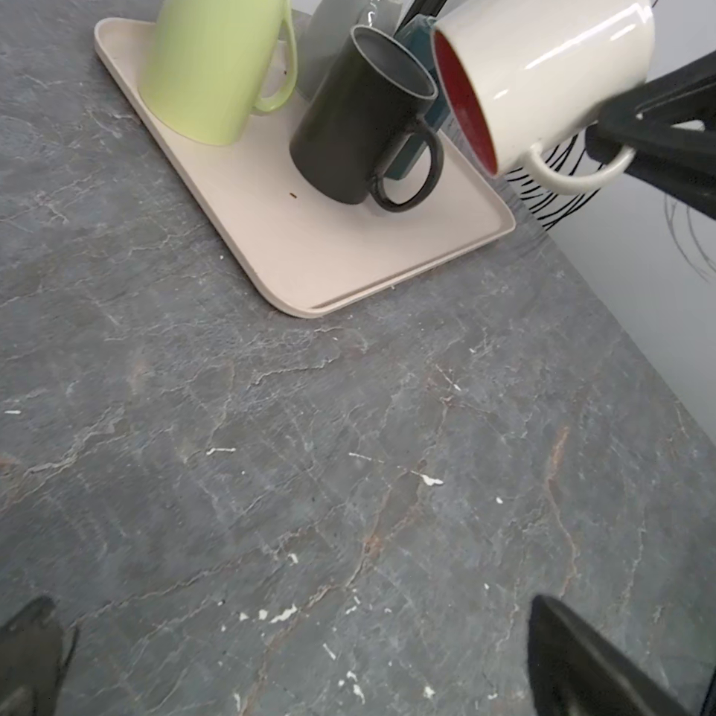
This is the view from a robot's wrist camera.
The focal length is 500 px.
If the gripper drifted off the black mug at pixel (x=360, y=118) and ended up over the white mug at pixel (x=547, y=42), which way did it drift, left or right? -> right
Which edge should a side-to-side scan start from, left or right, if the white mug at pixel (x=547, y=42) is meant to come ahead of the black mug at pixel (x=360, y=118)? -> right
